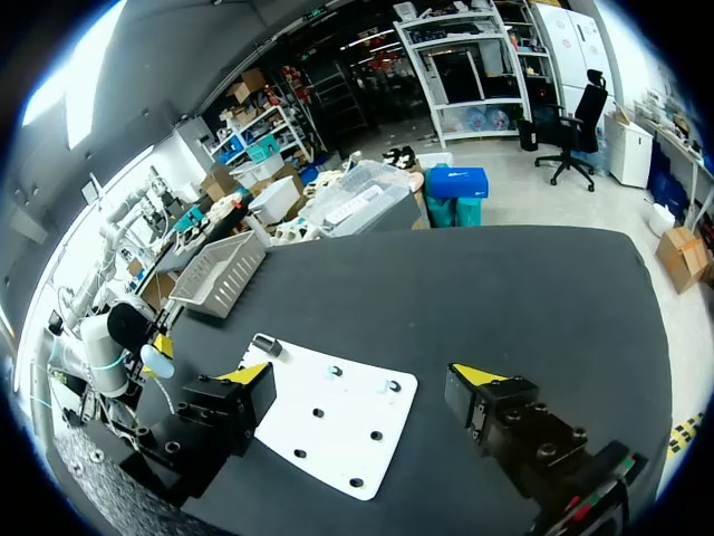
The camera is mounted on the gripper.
From the camera's viewpoint, is pixel (465, 106) closer in than pixel (179, 257)?

no

From the camera's viewpoint, is pixel (510, 179) closer in than pixel (324, 114)?

yes

From the camera's viewpoint, is pixel (252, 165) closer in than pixel (216, 114)?

yes

I want to know how far pixel (285, 142) is from the camera. [m]

3.13

Give me the direct distance from pixel (252, 165) to pixel (510, 179). [m]

2.89

Give me the direct distance from pixel (216, 114) to pixel (465, 106). [m]

4.75

